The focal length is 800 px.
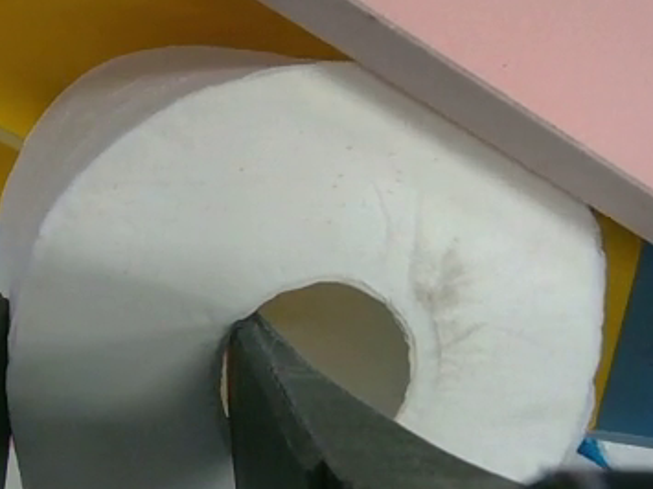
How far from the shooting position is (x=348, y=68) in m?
0.127

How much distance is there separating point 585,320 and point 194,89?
0.273 ft

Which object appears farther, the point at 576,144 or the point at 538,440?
the point at 538,440

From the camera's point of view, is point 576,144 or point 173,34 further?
point 173,34

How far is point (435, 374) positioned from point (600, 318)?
0.033m

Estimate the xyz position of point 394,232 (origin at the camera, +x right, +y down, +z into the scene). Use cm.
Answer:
(1.0, -0.2, 13.7)

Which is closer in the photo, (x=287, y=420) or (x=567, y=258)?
(x=287, y=420)

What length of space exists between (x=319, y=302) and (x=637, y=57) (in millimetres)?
64

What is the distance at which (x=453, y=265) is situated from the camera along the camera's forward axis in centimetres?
14.3

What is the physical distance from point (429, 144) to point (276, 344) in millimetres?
42

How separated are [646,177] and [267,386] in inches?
2.70

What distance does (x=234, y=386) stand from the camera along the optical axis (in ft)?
0.429

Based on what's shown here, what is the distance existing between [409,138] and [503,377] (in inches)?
1.93

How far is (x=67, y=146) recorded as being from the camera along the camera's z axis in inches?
5.26

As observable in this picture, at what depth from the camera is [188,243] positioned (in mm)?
124

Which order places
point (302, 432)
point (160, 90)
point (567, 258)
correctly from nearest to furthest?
point (302, 432) → point (160, 90) → point (567, 258)

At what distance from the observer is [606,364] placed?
0.307m

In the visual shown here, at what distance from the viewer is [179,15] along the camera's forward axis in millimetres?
234

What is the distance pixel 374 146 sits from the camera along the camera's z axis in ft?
0.431

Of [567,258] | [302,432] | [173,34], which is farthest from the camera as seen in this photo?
[173,34]

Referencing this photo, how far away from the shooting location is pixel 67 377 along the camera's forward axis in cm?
12.3

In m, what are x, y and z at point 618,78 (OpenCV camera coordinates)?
(0.043, -0.025, 0.131)

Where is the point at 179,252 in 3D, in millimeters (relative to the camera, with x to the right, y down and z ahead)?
(-23, 1, 124)
